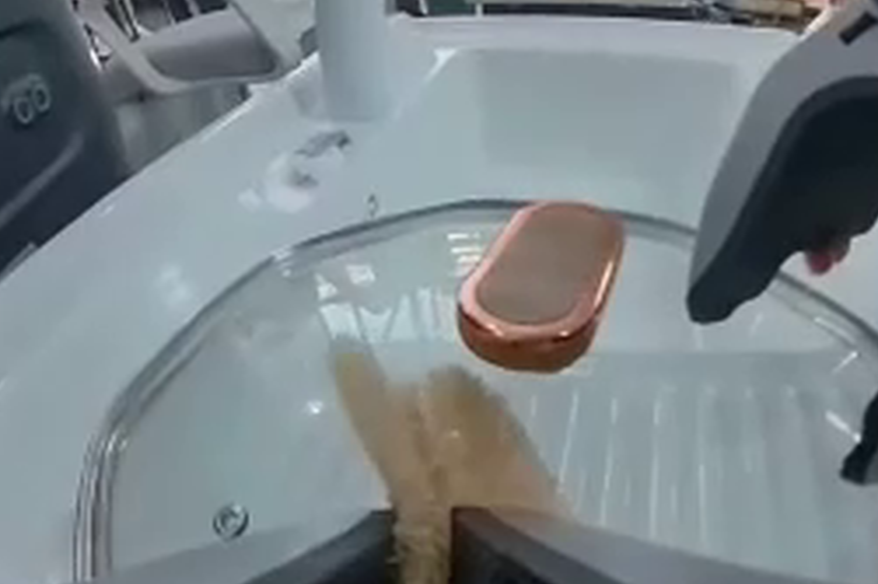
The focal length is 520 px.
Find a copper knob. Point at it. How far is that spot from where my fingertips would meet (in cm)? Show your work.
Where the fingertips would meet: pixel (463, 478), depth ≈ 11.0 cm
Copper knob: pixel (543, 281), depth ≈ 13.3 cm
Forward = object depth − fingertip depth = 13.3 − 11.0 = 2.3 cm
Right of the fingertips ≈ 2.2 cm
Down from the fingertips ≈ -4.2 cm
Straight-line distance = √(forward² + right² + down²) = √(2.3² + 2.2² + (-4.2)²) = 5.3 cm
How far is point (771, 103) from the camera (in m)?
0.151
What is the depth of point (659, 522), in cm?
16.5
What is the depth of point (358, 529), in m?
0.091
